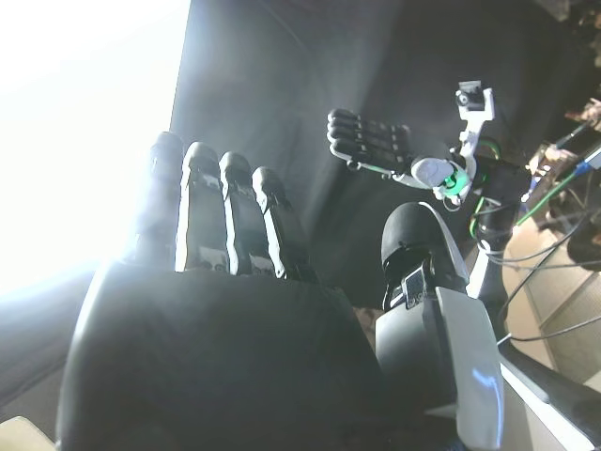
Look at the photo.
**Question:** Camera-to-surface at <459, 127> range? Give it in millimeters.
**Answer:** 950

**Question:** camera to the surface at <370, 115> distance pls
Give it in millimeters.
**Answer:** 927

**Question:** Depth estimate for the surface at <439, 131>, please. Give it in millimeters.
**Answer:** 956

